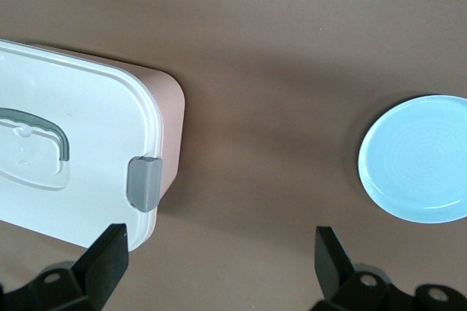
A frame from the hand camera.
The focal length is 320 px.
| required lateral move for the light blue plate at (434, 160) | right |
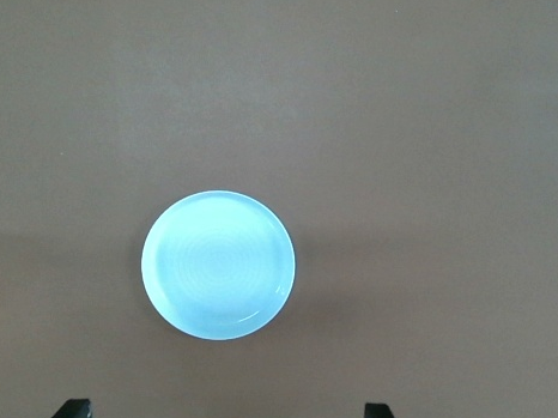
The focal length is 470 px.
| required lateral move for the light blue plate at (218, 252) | left |
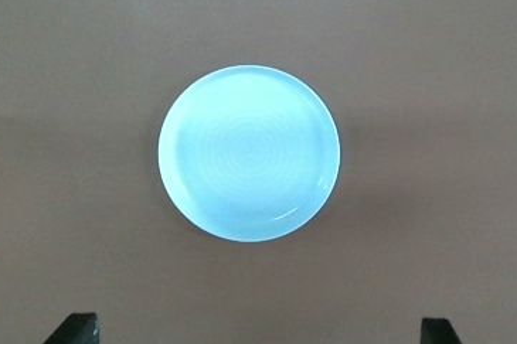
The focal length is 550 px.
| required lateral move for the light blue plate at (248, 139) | left |
